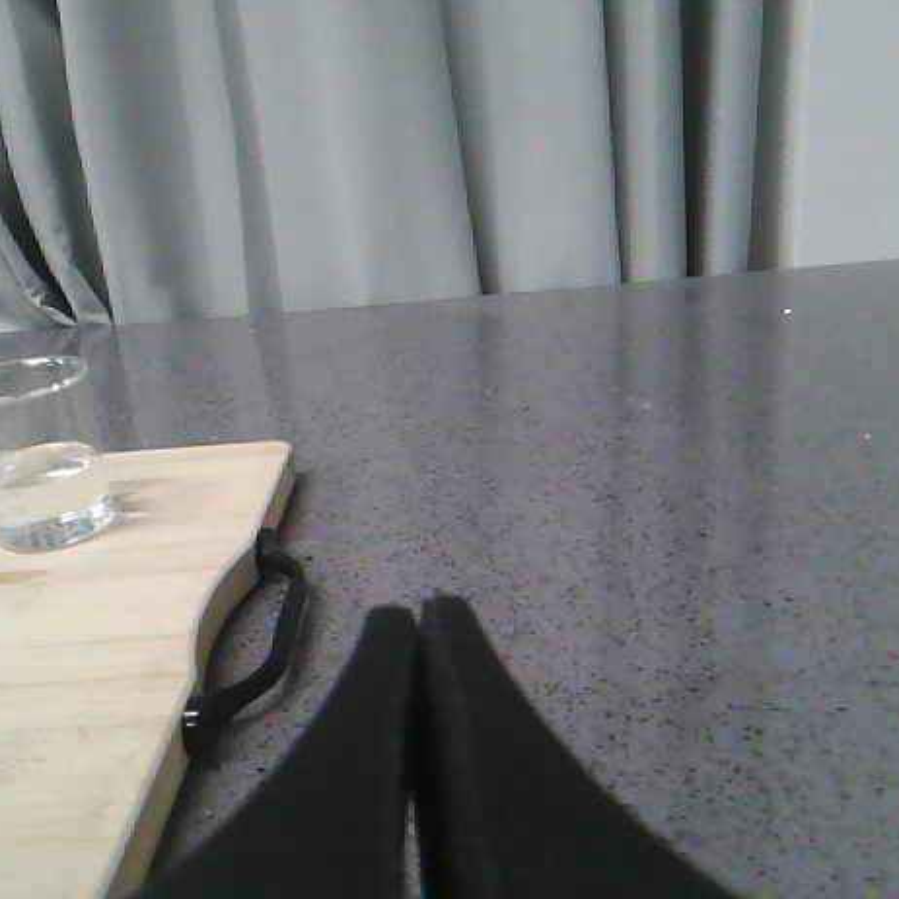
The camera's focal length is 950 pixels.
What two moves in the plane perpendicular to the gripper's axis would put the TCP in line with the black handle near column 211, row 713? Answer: The in-plane displacement from the gripper axis to the black handle near column 211, row 713 amounts to 58 millimeters to the left and 98 millimeters down.
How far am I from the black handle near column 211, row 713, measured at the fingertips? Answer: Straight-line range from the fingertips to the black handle near column 211, row 713: 163 millimeters.
